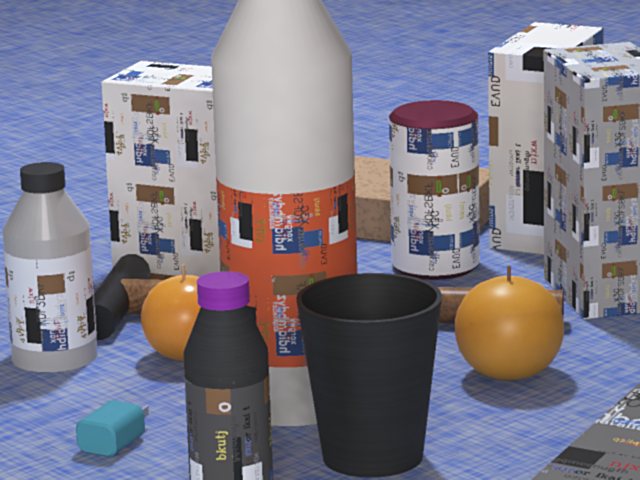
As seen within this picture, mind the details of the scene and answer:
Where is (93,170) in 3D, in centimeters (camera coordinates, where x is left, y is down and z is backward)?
(19.4, -6.0, -213.9)

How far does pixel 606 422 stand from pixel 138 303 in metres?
0.40

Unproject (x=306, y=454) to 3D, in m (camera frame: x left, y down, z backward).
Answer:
(0.008, 0.133, -1.544)

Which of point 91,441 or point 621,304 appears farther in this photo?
point 621,304

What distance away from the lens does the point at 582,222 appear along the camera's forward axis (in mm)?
1735

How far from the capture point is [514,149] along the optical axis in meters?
1.88

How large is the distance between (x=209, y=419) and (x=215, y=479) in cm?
3.7

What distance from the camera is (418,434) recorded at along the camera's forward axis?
1.51 metres

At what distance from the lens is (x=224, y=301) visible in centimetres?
141.6

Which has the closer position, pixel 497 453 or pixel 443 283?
pixel 497 453

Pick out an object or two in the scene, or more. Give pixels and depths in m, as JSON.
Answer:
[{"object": "bottle", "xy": [227, 385], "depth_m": 1.422}, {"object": "can", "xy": [434, 189], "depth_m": 1.819}]

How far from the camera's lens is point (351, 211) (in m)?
1.57

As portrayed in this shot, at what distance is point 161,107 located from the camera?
1805mm

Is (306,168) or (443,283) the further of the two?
(443,283)

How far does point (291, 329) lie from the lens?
1.57 m

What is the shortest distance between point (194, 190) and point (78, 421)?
268 millimetres

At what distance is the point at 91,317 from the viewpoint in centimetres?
169.8

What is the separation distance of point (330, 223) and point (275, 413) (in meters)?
0.13
